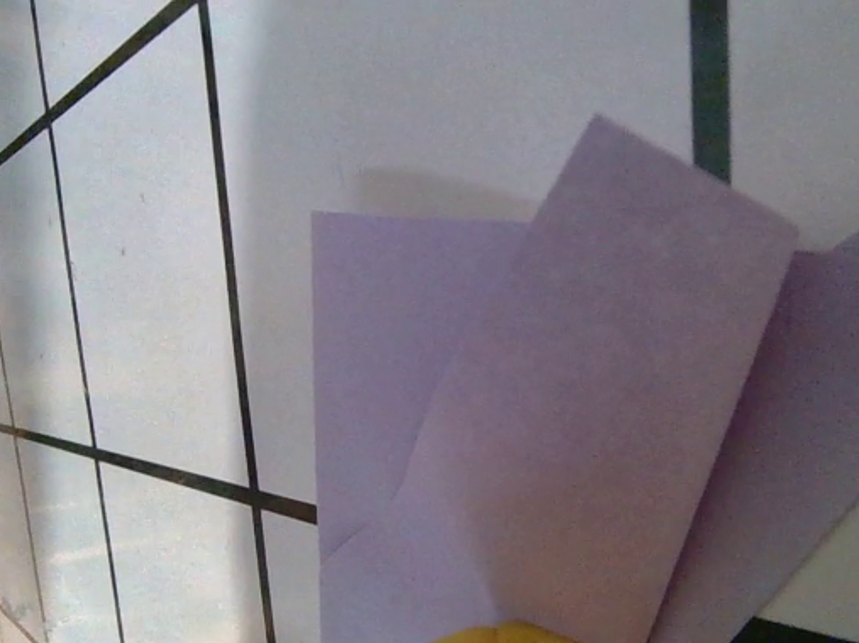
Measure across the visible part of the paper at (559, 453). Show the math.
Physical size ≈ 5.5 cm
Opposite edges: (552, 189), (564, 633)
Apparent size = √((564 − 552)² + (633 − 189)²) = 444 px
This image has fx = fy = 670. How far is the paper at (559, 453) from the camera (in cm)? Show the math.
Depth = focal length × physical size ÷ apparent size = 670 × 5.5 ÷ 444 = 8.3 cm
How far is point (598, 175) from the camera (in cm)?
7.4
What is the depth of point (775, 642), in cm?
6.8
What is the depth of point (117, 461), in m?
0.194
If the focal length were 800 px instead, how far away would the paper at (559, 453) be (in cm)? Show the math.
Depth = focal length × physical size ÷ apparent size = 800 × 5.5 ÷ 444 = 9.9 cm
